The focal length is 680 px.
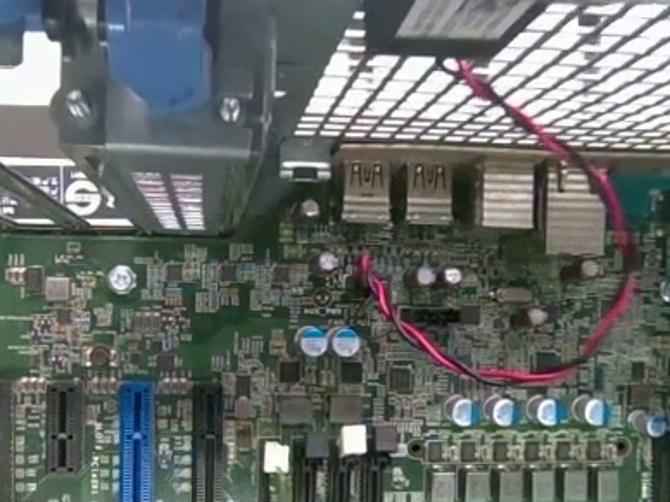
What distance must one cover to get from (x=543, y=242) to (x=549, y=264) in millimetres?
32

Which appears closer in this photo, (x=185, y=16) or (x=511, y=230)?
(x=185, y=16)

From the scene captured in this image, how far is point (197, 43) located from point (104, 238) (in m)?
0.128

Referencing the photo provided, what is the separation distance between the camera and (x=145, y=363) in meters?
0.193

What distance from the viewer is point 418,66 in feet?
0.398

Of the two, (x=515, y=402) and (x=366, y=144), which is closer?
(x=366, y=144)

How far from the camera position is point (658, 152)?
18.8 cm

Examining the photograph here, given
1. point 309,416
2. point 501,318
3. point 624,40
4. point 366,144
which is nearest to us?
point 624,40

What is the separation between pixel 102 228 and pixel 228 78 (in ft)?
0.366

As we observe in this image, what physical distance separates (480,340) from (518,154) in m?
0.060

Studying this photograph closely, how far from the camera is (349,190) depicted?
0.627 feet

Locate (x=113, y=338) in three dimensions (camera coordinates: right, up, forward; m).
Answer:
(-0.065, -0.026, 0.192)

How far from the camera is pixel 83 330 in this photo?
0.191m

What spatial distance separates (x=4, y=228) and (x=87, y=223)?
26 millimetres

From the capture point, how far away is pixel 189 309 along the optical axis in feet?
0.646

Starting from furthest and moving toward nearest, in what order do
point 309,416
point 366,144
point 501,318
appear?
point 501,318
point 309,416
point 366,144

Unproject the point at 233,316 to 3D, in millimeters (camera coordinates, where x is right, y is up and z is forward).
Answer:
(-30, -19, 199)

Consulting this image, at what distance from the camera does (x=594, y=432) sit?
217mm

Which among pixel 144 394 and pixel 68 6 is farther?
pixel 144 394

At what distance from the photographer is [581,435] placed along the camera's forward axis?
0.707 feet

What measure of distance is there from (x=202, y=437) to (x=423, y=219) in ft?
0.287

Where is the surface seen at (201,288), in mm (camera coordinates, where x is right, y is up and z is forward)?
(-39, -11, 198)

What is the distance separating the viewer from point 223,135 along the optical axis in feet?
0.307
